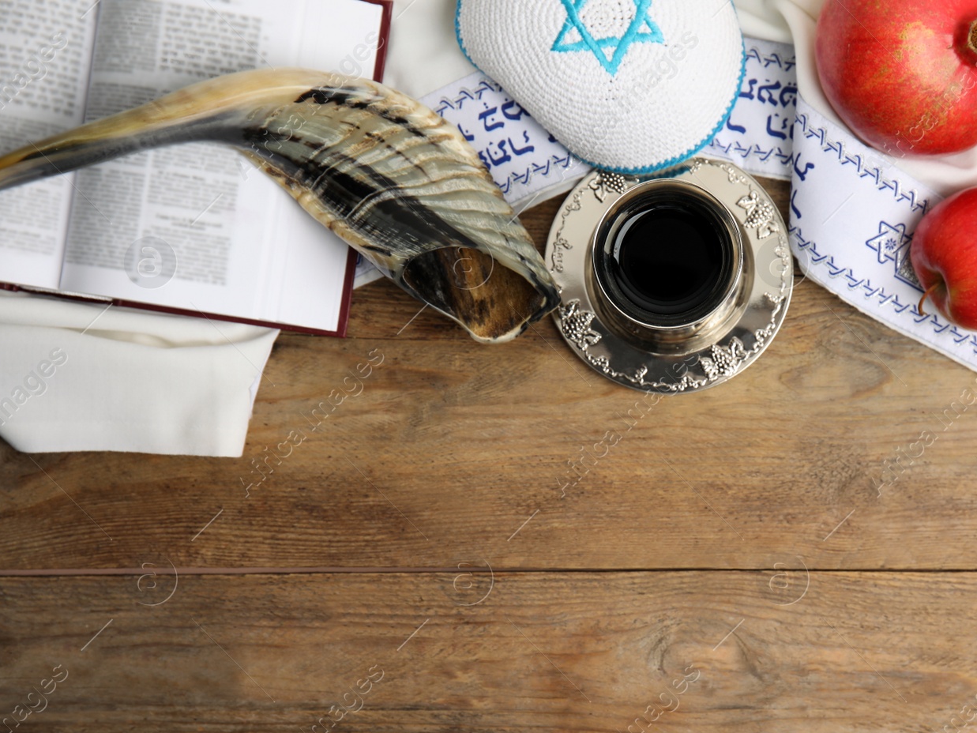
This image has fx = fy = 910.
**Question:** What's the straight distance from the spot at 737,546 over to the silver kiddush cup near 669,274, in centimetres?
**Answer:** 13.5 cm or so.

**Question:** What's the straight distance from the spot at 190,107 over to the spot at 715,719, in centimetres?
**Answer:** 35.8 cm or so.

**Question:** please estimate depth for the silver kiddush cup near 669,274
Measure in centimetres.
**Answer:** It's roughly 41.6 cm from the lens.

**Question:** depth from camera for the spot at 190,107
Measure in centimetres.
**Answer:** Around 37.3 cm.

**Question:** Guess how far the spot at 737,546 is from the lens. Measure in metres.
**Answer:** 0.444 m or so.

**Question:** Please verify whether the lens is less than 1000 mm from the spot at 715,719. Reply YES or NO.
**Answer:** YES.

